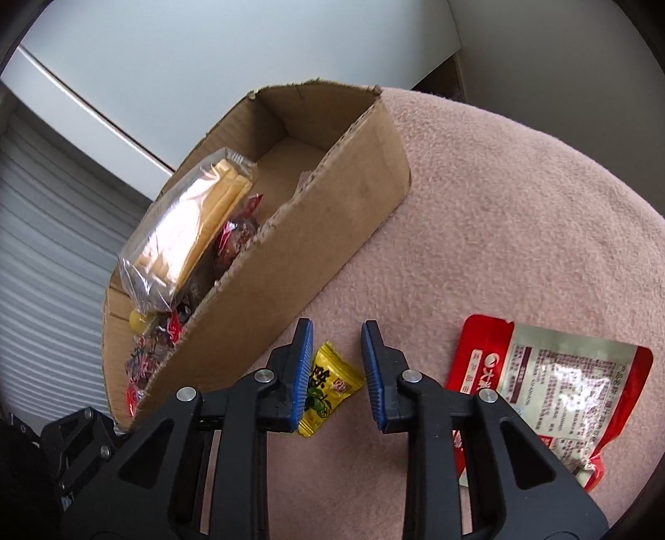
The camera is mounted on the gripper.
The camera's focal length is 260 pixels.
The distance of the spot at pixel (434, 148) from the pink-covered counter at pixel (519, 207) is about 7 centimeters.
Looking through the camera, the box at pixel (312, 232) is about 10 centimeters away.
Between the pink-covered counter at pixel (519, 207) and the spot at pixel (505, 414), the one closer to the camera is the spot at pixel (505, 414).
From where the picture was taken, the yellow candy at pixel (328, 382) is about 11 centimeters away.
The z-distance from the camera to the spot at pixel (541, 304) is 9 centimeters.
